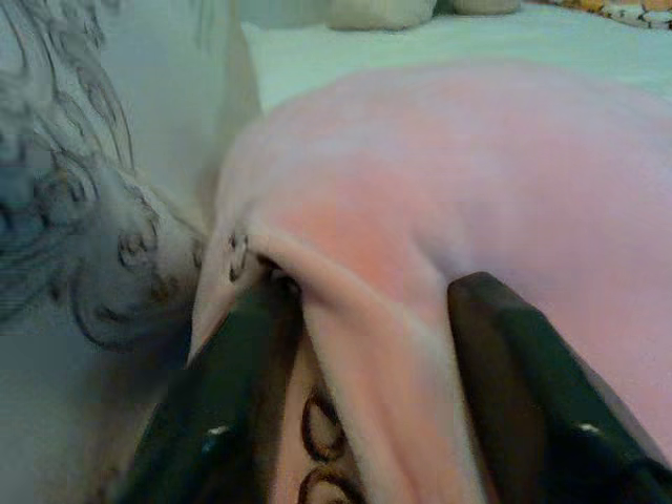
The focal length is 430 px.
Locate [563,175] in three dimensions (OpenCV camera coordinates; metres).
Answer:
(0.063, -0.022, 0.117)

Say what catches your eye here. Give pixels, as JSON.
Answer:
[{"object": "beige plush toy", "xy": [378, 12]}]

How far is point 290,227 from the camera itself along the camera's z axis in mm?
89

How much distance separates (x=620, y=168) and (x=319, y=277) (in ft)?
0.319

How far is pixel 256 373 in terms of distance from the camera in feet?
0.213

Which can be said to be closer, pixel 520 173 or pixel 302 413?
pixel 302 413

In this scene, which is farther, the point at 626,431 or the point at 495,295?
the point at 495,295

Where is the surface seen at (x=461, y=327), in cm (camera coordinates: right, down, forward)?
(2.5, 1.5, 8.5)

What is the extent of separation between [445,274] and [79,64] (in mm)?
155

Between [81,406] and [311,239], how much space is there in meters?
0.073

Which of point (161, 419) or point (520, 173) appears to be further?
point (520, 173)

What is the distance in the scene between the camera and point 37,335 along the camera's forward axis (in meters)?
0.091

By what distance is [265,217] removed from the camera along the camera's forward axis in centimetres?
9.2

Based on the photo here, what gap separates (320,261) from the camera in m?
0.083

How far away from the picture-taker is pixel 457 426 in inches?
2.91

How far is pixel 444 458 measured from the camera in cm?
6.9

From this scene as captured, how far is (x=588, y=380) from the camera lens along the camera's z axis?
61mm

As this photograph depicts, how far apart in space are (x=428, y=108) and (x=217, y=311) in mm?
96
